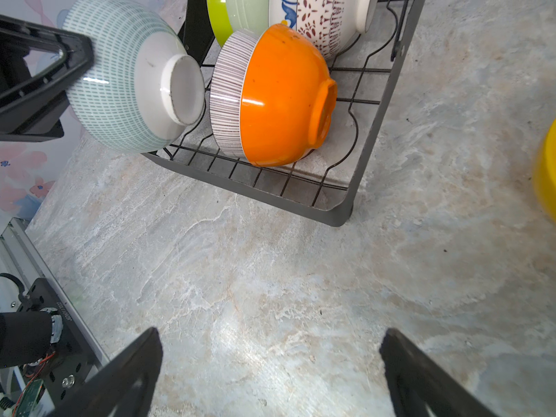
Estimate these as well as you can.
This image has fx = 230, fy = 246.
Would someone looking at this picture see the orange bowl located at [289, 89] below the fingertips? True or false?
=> false
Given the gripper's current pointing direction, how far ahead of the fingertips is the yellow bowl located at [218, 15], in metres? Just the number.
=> 0.266
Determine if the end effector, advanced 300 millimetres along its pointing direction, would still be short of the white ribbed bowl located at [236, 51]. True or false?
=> false
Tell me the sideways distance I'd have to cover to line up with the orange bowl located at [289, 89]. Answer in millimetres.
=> 11 to the right
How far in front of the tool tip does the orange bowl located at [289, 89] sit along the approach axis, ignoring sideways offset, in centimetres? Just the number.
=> 14.7
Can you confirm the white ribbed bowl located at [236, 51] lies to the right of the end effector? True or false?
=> false
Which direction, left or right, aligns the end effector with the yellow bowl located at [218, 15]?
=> left
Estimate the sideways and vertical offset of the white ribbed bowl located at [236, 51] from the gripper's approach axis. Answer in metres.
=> 0.033 to the left and 0.111 up
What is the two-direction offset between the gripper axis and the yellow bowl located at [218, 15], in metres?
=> 0.066 to the left and 0.153 up
